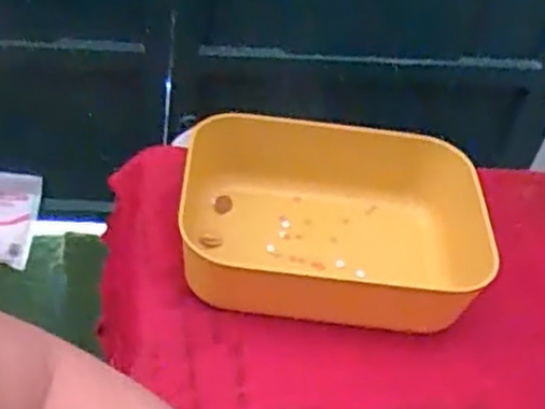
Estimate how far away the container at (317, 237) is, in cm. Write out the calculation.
Endpoints: (177, 209), (498, 249)
True span ≈ 21.3 cm
Span in the image = √((498 − 177)² + (249 − 209)²) = 323 px
Focal length ≈ 750 px
Distance = focal length × true span ÷ span in the image = 750 × 21.3 ÷ 323 = 49.5 cm
